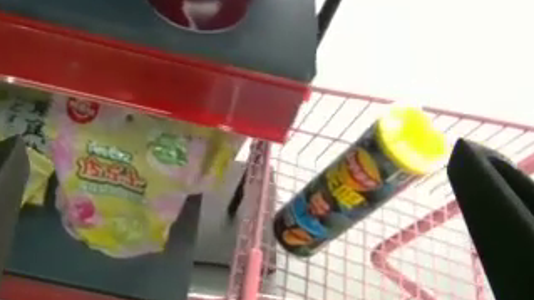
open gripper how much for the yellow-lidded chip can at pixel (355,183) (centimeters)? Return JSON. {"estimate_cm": 6.3}
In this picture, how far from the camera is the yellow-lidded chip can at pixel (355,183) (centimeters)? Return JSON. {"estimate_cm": 51.2}
